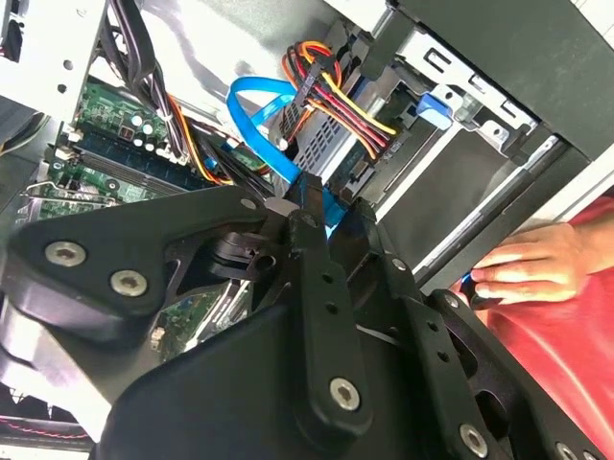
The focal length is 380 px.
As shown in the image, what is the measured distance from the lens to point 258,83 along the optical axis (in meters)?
0.19

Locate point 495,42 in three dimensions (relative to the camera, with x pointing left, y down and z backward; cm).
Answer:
(-7.3, -7.2, -14.5)

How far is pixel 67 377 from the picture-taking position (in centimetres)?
6.3

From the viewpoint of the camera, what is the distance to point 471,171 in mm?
238

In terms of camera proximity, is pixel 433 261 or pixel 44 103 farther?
pixel 433 261

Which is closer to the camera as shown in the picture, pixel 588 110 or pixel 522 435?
pixel 522 435

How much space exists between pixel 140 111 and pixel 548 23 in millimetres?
269

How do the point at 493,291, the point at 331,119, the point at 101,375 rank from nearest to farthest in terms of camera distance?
1. the point at 101,375
2. the point at 331,119
3. the point at 493,291

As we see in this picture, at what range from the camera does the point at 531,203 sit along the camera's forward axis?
200 mm

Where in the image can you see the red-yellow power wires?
(336, 92)

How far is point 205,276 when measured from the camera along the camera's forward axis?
0.341 feet

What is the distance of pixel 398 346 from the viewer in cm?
9.0

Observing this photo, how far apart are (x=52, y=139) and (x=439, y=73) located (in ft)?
0.99

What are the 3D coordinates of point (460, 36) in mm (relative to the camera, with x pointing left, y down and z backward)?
(-59, -72, -142)

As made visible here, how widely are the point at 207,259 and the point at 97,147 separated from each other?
235mm

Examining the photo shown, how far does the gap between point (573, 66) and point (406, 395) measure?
6.16 inches

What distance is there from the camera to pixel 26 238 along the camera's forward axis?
66mm

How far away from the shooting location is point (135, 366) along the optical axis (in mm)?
66
